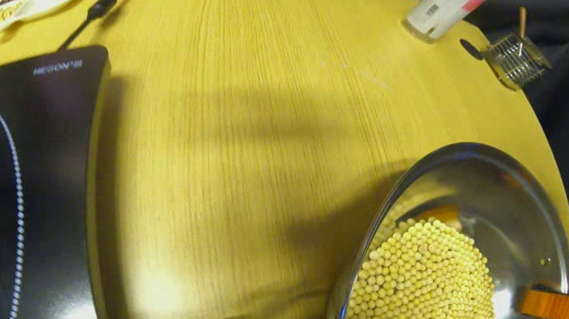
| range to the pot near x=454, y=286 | 17.6 cm |
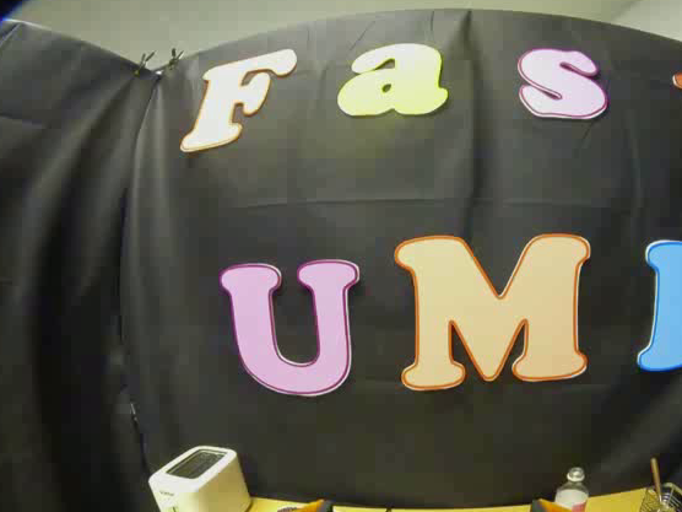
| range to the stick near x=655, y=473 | 44.1 cm |
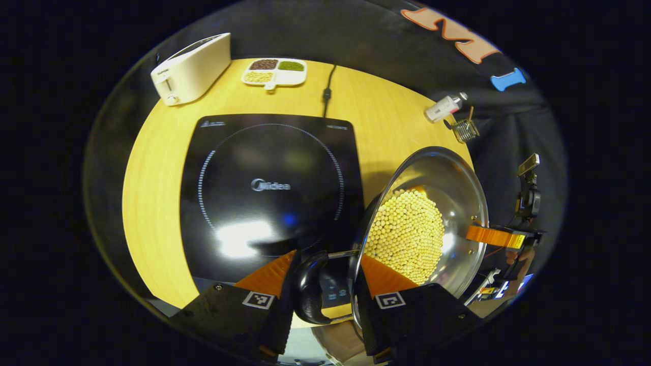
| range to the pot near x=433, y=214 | 20.5 cm |
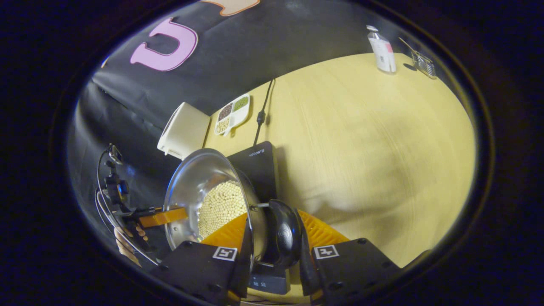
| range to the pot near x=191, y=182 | 27.0 cm |
